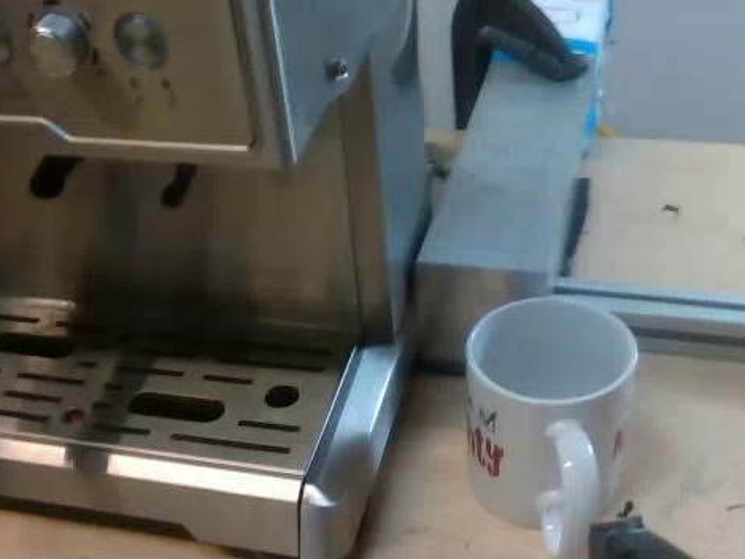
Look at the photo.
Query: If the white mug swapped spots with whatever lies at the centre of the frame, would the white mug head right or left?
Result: left
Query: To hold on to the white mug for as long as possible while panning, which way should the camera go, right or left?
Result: right
